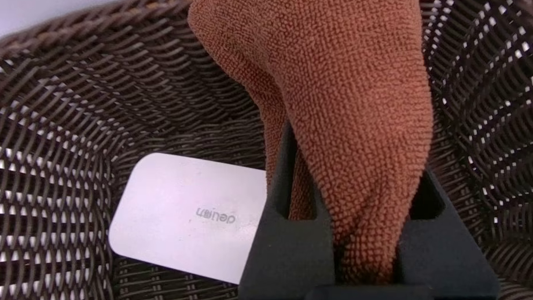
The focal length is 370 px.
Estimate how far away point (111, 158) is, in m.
0.26
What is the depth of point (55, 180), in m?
0.22
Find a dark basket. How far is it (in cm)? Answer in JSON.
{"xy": [95, 90], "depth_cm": 22.6}
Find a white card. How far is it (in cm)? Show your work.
Position in the image: (186, 222)
Endpoints: (174, 268), (201, 159)
Apparent size = sqrt((201 - 174)^2 + (268 - 159)^2) = 112 px
Actual size ≈ 5.8 cm
Depth = focal length * actual size / apparent size = 370 * 5.8 / 112 = 19.2 cm
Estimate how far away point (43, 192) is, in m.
0.21
